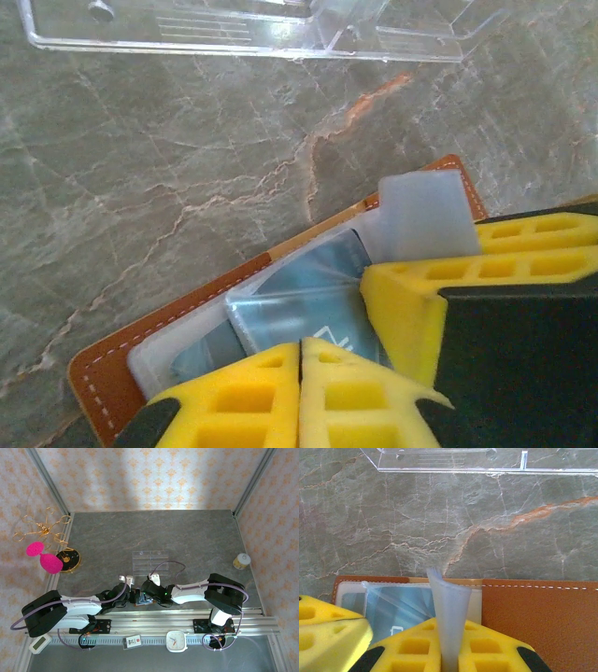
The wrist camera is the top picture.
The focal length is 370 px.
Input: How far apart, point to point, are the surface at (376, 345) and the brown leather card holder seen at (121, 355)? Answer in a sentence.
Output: The distance of the surface at (376, 345) from the brown leather card holder seen at (121, 355) is about 74 millimeters.
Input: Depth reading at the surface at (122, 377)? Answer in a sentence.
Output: The surface at (122, 377) sits 86 millimeters from the camera.
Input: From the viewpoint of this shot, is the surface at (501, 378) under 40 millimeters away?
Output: no
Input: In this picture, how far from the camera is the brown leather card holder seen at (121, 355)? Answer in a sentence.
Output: The brown leather card holder seen at (121, 355) has a depth from the camera of 87 millimeters.
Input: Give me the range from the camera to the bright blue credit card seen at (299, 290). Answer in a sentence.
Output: The camera sees the bright blue credit card seen at (299, 290) at a depth of 107 millimeters.
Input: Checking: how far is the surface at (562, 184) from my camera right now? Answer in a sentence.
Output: The surface at (562, 184) lies at roughly 227 millimeters from the camera.
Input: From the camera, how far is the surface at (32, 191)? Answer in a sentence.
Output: Judging by eye, the surface at (32, 191) is 87 millimeters from the camera.
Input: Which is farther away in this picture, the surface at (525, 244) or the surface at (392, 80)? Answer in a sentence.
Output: Of the surface at (525, 244) and the surface at (392, 80), the one sitting further away is the surface at (392, 80).
